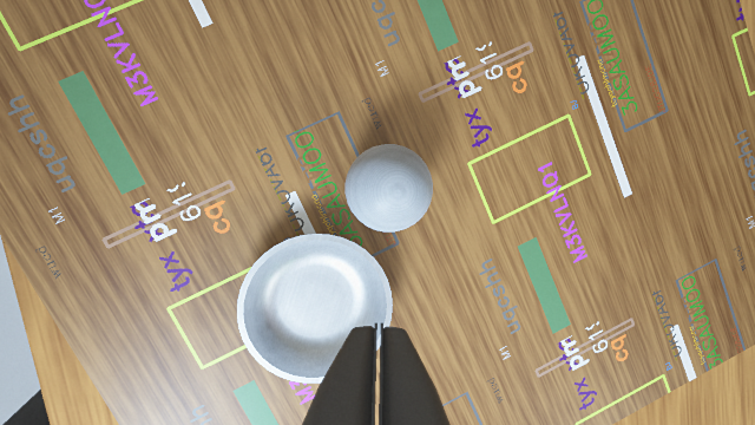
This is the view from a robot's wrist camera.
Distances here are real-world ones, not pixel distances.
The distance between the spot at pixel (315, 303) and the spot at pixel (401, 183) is 8.5 cm.
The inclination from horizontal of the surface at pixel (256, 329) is 53 degrees.
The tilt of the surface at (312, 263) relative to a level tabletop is 6 degrees.
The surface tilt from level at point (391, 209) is 24 degrees.
